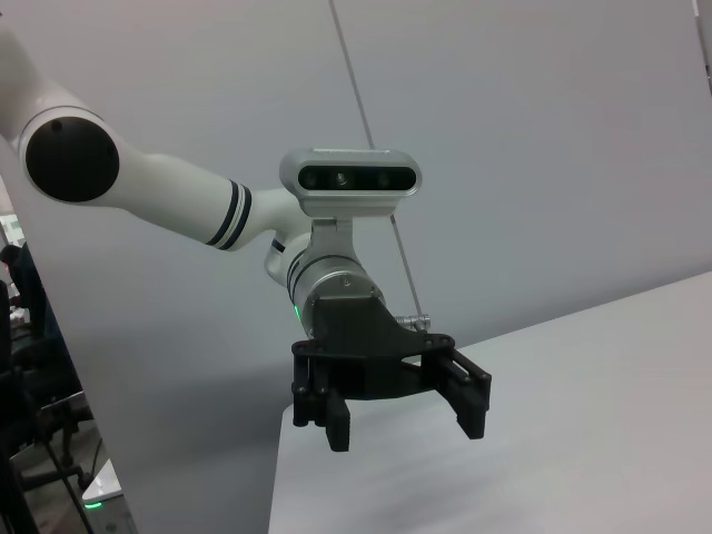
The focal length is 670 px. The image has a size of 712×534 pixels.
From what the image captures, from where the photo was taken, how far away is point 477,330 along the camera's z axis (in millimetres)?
849

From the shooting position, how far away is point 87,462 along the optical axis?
3.480 m

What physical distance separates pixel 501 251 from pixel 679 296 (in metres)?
0.211

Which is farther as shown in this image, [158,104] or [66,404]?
[66,404]

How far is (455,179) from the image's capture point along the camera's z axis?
32.15 inches

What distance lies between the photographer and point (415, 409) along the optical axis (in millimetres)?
691

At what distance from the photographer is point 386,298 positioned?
0.827m

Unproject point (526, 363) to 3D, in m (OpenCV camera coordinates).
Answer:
(0.177, 0.103, 0.732)

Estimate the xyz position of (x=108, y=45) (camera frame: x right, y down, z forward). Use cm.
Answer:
(-28.1, -24.6, 74.9)

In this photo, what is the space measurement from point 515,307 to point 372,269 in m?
0.190

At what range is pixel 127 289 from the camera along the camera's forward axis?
2.588ft

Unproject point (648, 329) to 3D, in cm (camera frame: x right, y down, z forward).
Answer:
(30.6, 6.6, 73.0)

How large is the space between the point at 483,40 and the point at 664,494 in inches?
21.24

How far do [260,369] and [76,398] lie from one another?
355.9cm

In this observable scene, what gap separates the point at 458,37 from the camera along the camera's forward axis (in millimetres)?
787

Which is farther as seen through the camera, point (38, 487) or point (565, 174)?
point (38, 487)

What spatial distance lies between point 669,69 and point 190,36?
56.4 centimetres

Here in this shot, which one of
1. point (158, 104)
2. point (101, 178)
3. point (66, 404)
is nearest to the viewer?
point (101, 178)

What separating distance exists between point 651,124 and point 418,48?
30.1 centimetres

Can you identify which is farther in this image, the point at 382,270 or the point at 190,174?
the point at 382,270

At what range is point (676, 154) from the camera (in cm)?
83.9

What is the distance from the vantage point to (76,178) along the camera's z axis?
1.438ft

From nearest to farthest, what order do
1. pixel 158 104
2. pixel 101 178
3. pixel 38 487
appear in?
pixel 101 178 → pixel 158 104 → pixel 38 487
